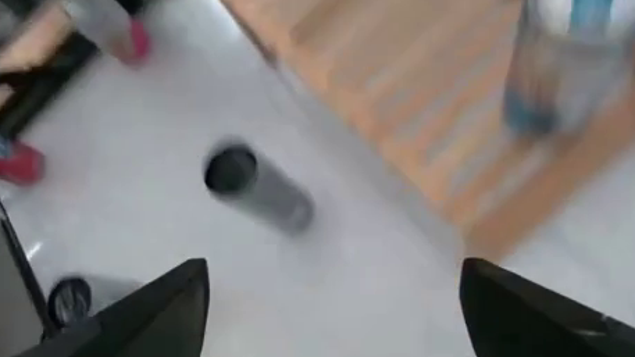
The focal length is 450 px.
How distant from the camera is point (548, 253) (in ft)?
1.45

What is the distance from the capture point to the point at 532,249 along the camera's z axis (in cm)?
44.8

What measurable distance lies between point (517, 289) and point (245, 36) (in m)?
0.61

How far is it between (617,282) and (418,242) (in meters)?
0.18

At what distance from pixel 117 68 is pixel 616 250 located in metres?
0.69

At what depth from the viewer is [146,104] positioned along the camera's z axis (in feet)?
2.16

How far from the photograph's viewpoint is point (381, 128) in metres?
0.35

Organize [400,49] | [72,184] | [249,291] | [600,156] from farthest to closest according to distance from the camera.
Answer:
1. [72,184]
2. [249,291]
3. [600,156]
4. [400,49]

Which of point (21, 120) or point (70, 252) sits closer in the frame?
point (70, 252)

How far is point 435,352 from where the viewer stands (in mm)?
447

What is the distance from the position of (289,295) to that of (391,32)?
0.983 ft

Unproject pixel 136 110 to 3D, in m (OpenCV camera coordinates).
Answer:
(-0.269, -0.101, 0.662)

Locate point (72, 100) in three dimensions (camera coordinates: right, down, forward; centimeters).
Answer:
(-39.3, -12.5, 71.1)

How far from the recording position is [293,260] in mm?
520

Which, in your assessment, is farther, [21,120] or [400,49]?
[21,120]

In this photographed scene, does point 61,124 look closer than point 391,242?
No

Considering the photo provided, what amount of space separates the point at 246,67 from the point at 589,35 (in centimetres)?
47.7

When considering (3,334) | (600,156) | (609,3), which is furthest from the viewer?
(3,334)

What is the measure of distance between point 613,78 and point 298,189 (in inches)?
12.29

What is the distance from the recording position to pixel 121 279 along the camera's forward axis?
23.02 inches

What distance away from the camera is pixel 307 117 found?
0.57 metres

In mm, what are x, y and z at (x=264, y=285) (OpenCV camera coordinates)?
(-63, 126, 522)

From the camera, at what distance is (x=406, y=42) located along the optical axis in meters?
0.37
